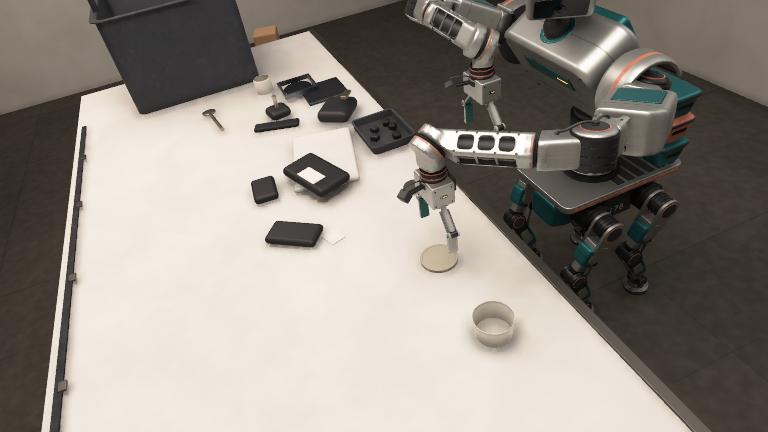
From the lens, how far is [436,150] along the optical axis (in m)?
1.13

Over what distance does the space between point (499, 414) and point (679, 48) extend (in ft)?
10.39

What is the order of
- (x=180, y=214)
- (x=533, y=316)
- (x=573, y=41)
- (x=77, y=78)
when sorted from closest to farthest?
1. (x=533, y=316)
2. (x=573, y=41)
3. (x=180, y=214)
4. (x=77, y=78)

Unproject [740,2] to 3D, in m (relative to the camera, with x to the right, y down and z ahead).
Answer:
(1.944, -1.164, 2.858)

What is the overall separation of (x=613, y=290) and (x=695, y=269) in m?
0.35

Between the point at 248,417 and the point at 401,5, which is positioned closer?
the point at 248,417

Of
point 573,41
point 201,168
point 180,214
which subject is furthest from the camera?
point 201,168

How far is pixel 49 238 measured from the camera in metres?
2.92

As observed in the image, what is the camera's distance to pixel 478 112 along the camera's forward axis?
3315 mm

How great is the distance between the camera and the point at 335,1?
4.92m

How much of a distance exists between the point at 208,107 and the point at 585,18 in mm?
1586

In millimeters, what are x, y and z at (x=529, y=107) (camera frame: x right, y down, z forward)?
(909, -678, 3274)

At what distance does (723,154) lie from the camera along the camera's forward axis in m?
2.66

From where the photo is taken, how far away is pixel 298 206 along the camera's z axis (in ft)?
5.43

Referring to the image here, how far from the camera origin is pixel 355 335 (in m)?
1.24

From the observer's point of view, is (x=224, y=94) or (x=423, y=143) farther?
(x=224, y=94)

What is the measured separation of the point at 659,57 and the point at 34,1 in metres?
4.54

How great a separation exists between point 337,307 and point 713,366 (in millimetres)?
1368

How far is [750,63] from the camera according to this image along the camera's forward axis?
2.93 meters

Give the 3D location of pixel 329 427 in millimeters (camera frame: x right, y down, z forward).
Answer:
(-111, 432, 1070)

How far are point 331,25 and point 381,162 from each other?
3538 millimetres

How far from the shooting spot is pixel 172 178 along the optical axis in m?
1.89

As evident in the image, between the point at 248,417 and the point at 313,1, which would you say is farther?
the point at 313,1
